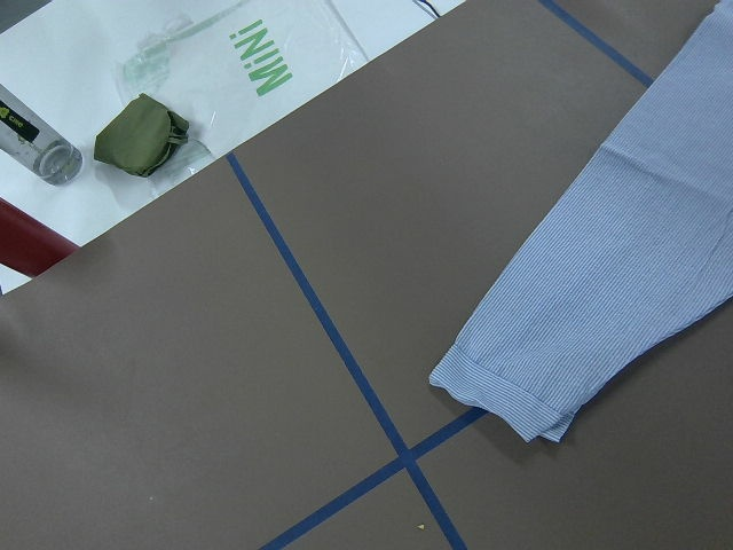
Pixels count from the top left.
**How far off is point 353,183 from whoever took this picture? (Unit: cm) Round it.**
56

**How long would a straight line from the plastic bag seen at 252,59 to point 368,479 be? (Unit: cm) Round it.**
65

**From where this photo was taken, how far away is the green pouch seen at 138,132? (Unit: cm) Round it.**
75

